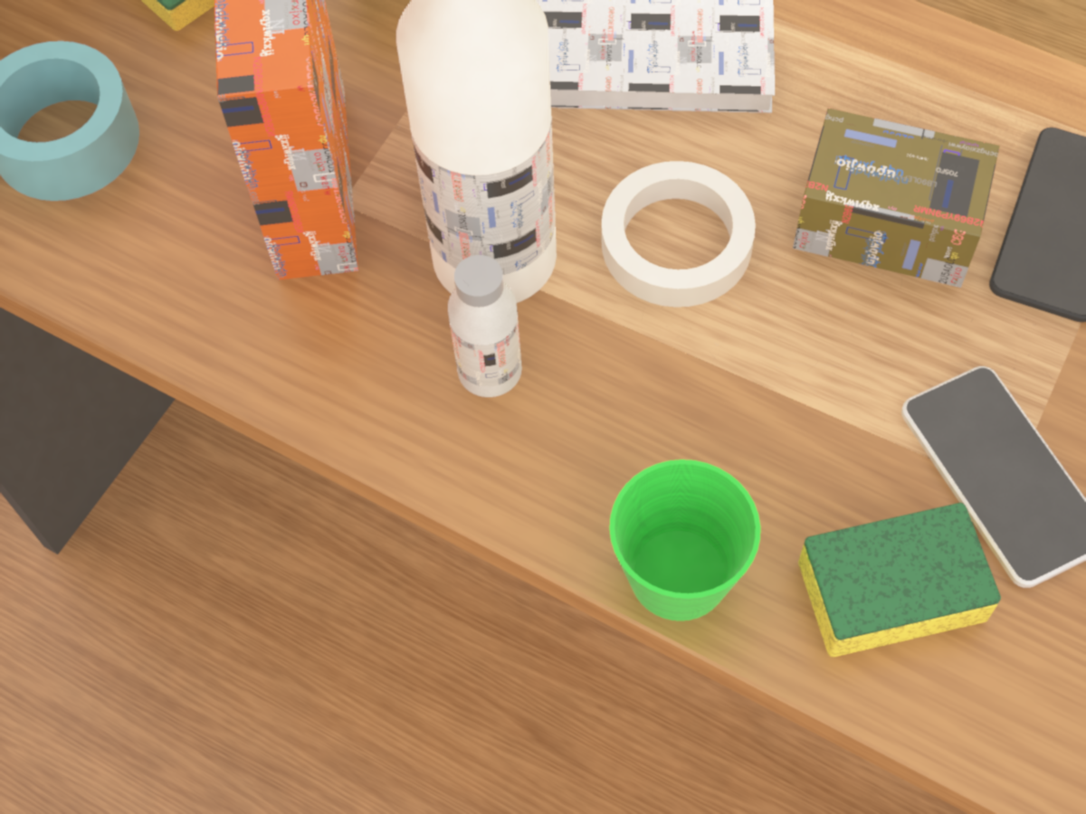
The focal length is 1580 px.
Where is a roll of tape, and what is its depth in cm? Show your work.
Location: (79, 152)
Opposite edges: (69, 42), (69, 199)
Span in the image = 199 − 42 = 157 px
True span ≈ 11.7 cm
Depth = focal length × true span / span in the image = 1580 × 11.7 / 157 = 117.7 cm
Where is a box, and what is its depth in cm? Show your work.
Location: (896, 197)
Opposite edges: (808, 178), (984, 217)
Span in the image = √((984 − 808)² + (217 − 178)²) = 180 px
True span ≈ 11.8 cm
Depth = focal length × true span / span in the image = 1580 × 11.8 / 180 = 103.6 cm
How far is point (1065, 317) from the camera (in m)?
1.079
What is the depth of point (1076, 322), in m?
1.080
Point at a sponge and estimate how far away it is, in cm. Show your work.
Location: (898, 579)
Opposite edges: (810, 599), (986, 558)
Span in the image = √((986 − 810)² + (599 − 558)²) = 181 px
True span ≈ 10.9 cm
Depth = focal length × true span / span in the image = 1580 × 10.9 / 181 = 95.1 cm
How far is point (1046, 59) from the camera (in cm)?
118.6
